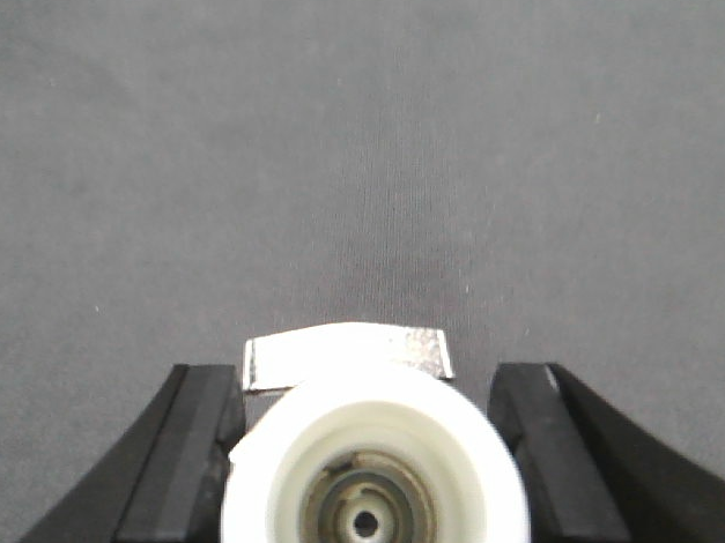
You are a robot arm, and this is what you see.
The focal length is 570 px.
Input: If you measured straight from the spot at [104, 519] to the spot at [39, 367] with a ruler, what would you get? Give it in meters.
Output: They're about 0.350 meters apart.
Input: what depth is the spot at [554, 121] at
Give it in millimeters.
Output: 486 millimeters or so.
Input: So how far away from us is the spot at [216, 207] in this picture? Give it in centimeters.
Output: The spot at [216, 207] sits about 44.4 centimeters away.
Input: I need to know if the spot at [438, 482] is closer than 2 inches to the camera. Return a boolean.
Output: False
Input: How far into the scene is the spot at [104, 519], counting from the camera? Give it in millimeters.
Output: Maybe 72 millimeters.
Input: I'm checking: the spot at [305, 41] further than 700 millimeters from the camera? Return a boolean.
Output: False
